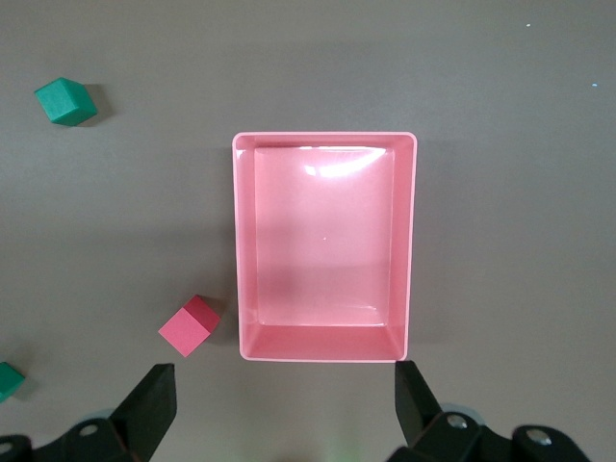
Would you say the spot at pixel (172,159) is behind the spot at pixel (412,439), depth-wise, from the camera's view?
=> Yes.
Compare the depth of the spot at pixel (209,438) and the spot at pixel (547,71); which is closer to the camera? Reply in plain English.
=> Out of the spot at pixel (209,438) and the spot at pixel (547,71), closest to the camera is the spot at pixel (547,71).
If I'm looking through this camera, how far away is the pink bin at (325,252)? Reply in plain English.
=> Along the camera's viewing axis, the pink bin at (325,252) is 60.6 centimeters out.
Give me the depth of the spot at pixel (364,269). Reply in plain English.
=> The distance from the camera to the spot at pixel (364,269) is 60.9 centimeters.
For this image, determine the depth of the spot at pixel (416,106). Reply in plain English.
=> The distance from the camera to the spot at pixel (416,106) is 56.1 centimeters.
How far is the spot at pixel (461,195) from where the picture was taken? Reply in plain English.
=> The spot at pixel (461,195) appears at a camera distance of 58.2 centimeters.
